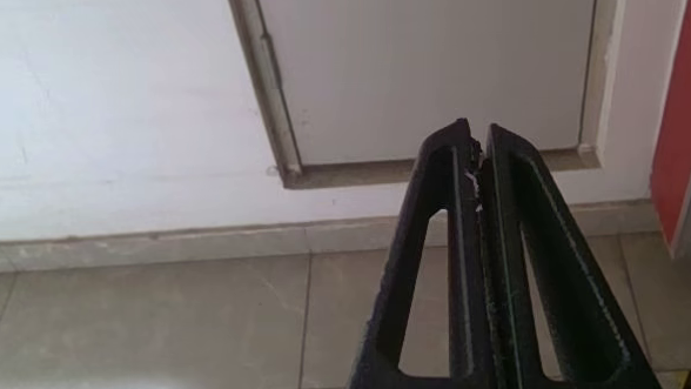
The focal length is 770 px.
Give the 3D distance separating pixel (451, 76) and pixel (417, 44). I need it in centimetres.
8.8 centimetres
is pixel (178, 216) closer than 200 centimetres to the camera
yes
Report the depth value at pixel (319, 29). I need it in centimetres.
119.4 centimetres
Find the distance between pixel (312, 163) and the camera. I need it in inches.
55.9 inches
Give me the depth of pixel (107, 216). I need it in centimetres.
151.0 centimetres
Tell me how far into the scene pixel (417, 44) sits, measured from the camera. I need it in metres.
1.204 metres
